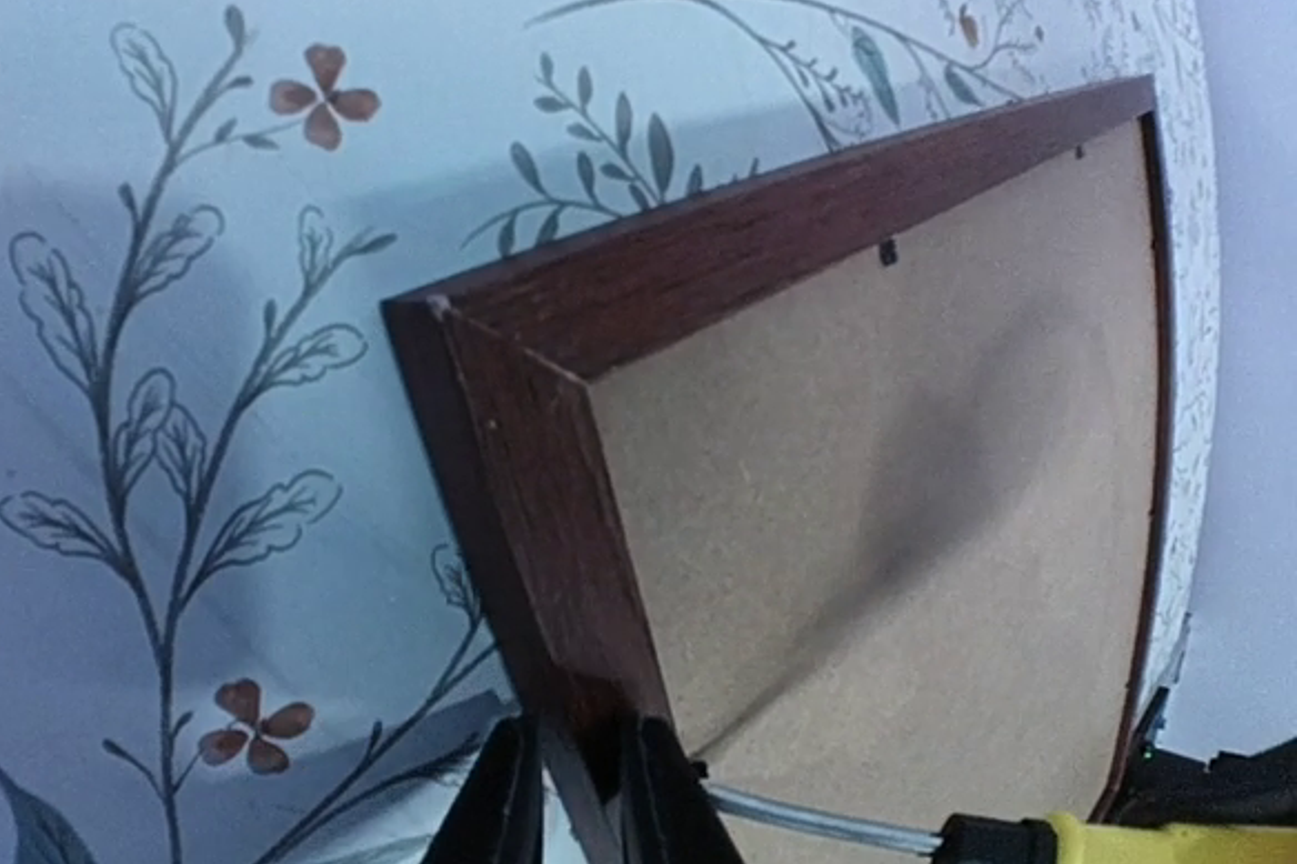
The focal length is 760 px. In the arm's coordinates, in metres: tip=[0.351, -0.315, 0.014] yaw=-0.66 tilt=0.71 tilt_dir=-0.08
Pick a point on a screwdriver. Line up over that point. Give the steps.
Screwdriver: at (1058, 862)
Spot straight below the gripper: (582, 748)
Error right in the picture ≈ 0.060 m
Error up in the picture ≈ -0.030 m
Picture right, in the arm's axes = (cos(yaw), sin(yaw)) = (cos(-0.66), sin(-0.66)) = (0.790, -0.613)
Picture up, in the arm's axes = (-sin(yaw), cos(yaw)) = (0.613, 0.790)
Move = error right · picture right + error up · picture up = 0.060 · (0.790, -0.613) + (-0.030) · (0.613, 0.790) = (0.029, -0.060) m
Goal = tip + move = (0.351, -0.315) + (0.029, -0.060) = (0.380, -0.375) m
Length of the move = √(0.029² + (-0.060)²) = 0.067 m
Lined up already (within 0.02 m)? 0.067 ≥ 0.02, so no
